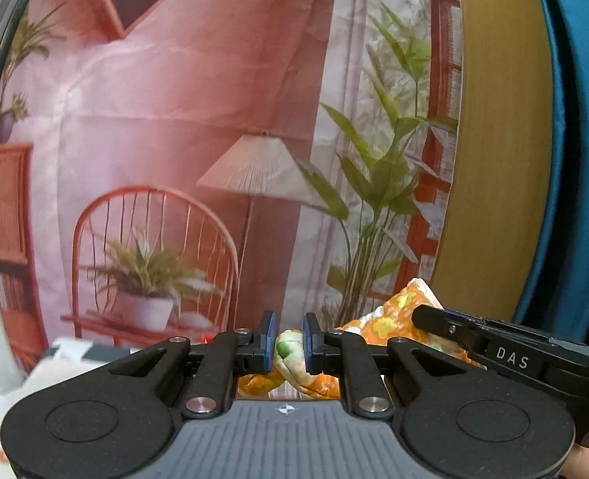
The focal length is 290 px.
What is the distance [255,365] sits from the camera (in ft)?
0.306

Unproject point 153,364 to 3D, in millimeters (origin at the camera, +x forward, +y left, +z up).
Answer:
(78, 44, -39)

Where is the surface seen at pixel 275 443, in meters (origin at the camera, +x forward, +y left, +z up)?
(0.048, 0.004, -0.040)

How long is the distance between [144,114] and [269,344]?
58.3cm

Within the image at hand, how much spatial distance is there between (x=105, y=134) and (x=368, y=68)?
59.4 centimetres

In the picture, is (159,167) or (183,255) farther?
(183,255)

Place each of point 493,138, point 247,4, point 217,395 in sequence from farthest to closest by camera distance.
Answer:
point 493,138 > point 247,4 > point 217,395

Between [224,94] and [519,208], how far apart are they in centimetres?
76.4

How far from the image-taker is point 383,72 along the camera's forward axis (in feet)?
1.904

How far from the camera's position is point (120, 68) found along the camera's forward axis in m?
0.466

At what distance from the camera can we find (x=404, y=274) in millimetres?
713

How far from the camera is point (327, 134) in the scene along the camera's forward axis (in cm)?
59.3

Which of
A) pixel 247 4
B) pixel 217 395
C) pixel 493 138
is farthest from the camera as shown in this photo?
pixel 493 138

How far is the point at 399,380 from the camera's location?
77 mm

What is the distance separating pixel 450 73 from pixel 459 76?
1.21 inches

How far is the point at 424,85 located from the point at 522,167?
337 mm

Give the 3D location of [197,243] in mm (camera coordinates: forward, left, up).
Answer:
(596, 205, -7)

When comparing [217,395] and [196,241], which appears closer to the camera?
[217,395]

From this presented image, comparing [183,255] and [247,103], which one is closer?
[247,103]

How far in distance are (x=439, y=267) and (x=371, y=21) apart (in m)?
0.656

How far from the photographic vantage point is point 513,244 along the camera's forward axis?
0.618 meters

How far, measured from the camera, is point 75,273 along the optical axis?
54.9 cm

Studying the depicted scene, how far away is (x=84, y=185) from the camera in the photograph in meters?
0.511
